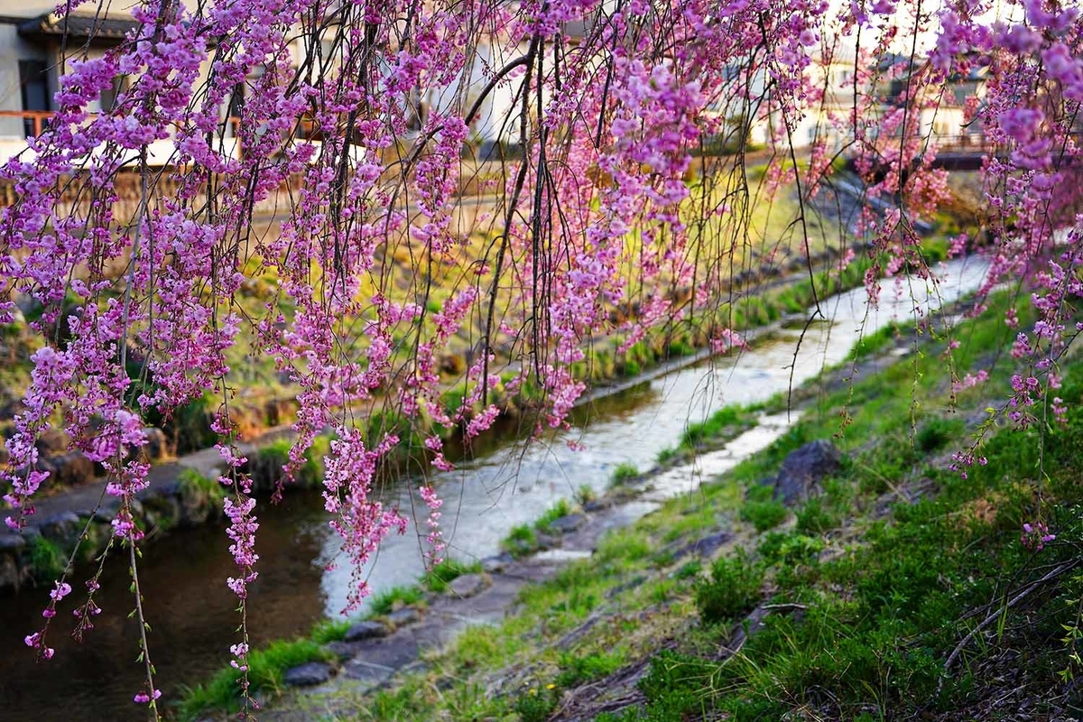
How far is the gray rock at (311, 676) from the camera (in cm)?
594.9
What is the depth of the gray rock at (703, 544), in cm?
633.2
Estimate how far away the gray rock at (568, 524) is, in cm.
849.2
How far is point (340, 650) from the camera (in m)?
6.344
